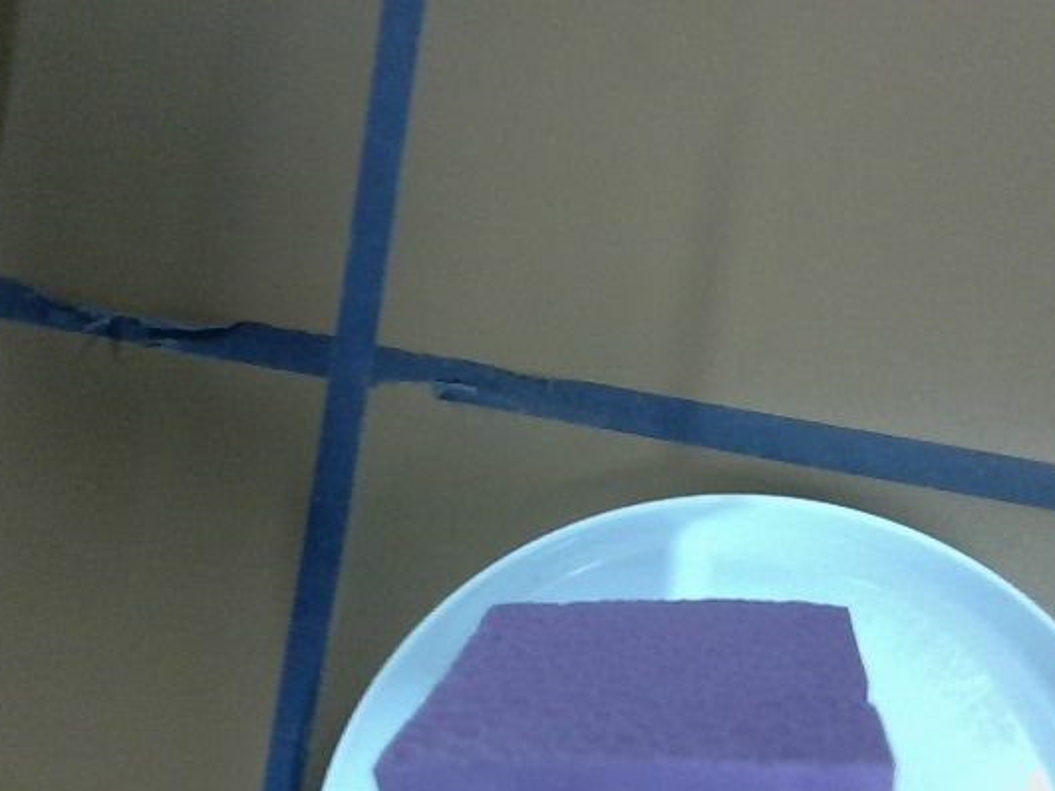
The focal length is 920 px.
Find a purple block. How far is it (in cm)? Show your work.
Location: (642, 776)
Edge pixels: (378, 777), (891, 777)
Apparent size = 891 − 378 = 513 px
Physical size ≈ 6.0 cm
Distance = focal length × physical size ÷ apparent size = 920 × 6.0 ÷ 513 = 10.8 cm
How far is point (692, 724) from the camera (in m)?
0.114
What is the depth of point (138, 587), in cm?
23.3
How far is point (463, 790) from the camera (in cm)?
11.0
